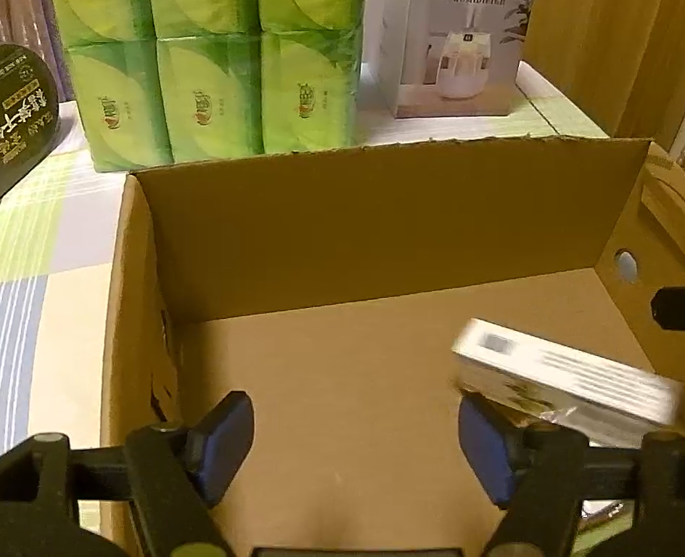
Where along the depth axis is the surface at (603, 416), counting from the camera? Answer: 25.2 centimeters.
Along the viewing direction, how far away is the surface at (104, 206)? Answer: 43.1 centimeters.
Taking 60 centimeters as the threshold, is the open cardboard box located at (384, 238) beyond it from the camera? (Use "can't see it" if it's out of view.) Answer: No.
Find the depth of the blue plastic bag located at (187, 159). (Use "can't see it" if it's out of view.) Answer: can't see it
